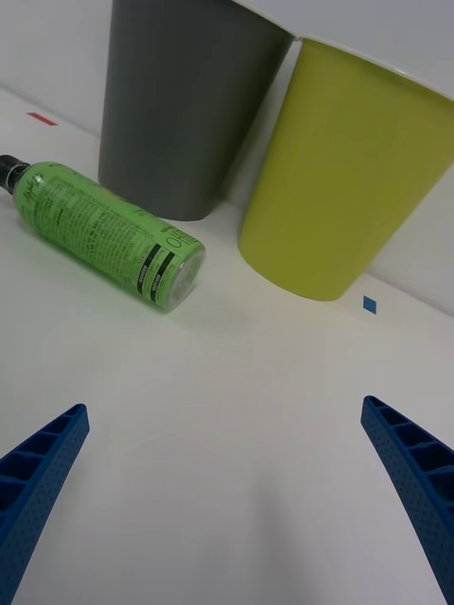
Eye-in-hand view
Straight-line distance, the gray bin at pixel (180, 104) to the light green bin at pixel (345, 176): 17.6 centimeters.
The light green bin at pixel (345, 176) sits 34.3 centimeters from the camera.
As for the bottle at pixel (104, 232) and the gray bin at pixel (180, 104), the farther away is the gray bin.
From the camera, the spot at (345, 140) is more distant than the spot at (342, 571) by 12.4 centimeters.
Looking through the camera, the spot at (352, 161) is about 33.4 centimeters away.
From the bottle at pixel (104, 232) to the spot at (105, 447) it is 16.4 centimeters.
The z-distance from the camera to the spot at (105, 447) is 20.7 centimeters.
